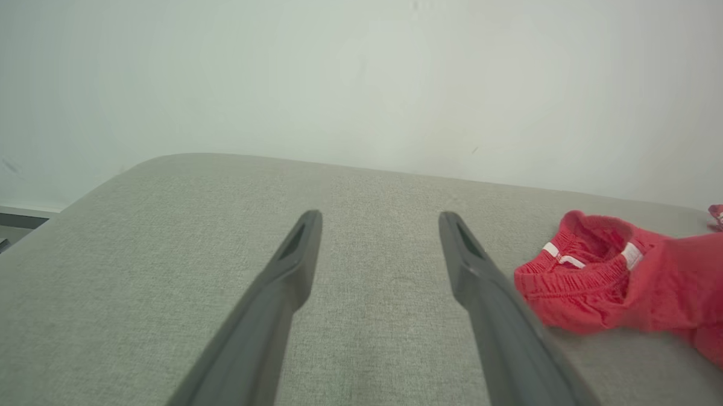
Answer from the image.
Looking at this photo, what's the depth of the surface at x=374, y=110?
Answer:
Around 59.4 centimetres
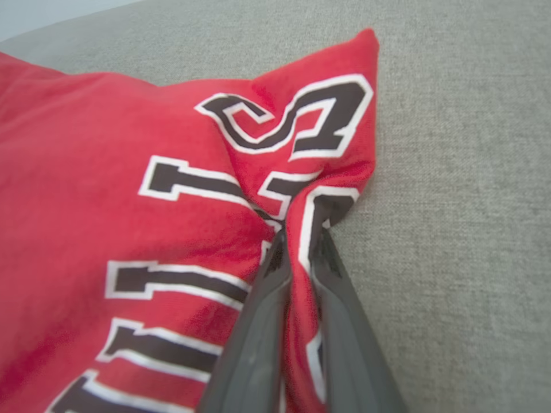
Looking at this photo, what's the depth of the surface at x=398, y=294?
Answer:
Around 8.0 centimetres
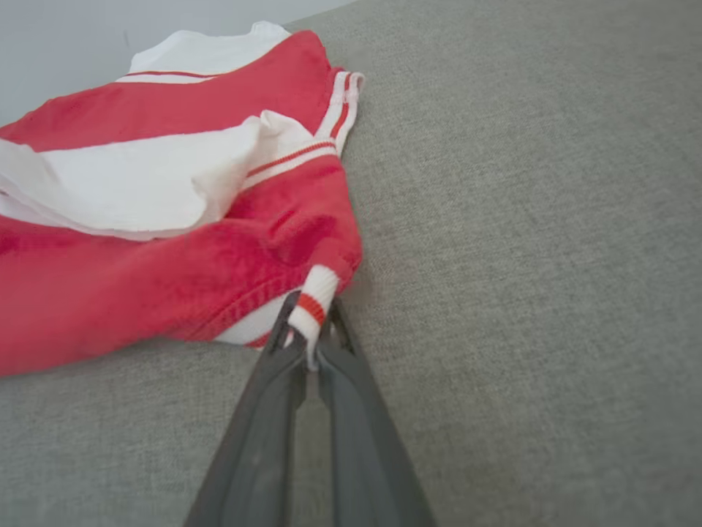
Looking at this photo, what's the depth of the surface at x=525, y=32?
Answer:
Around 20.3 centimetres
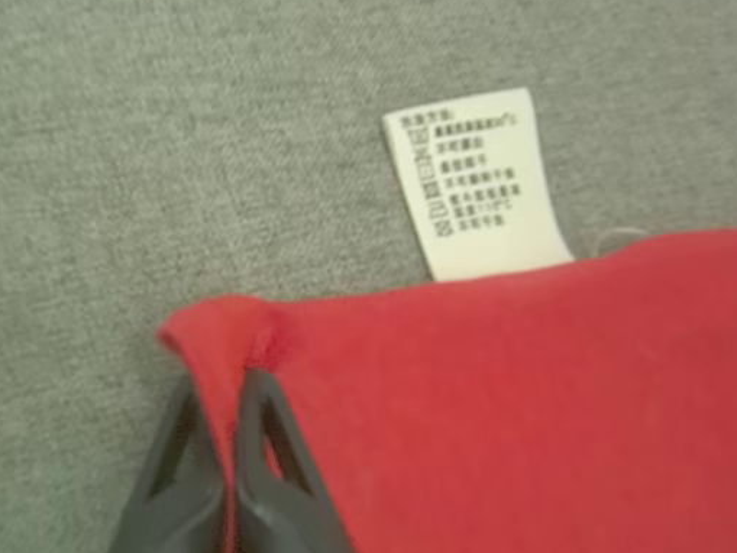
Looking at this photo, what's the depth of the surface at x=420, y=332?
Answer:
Around 11.1 centimetres
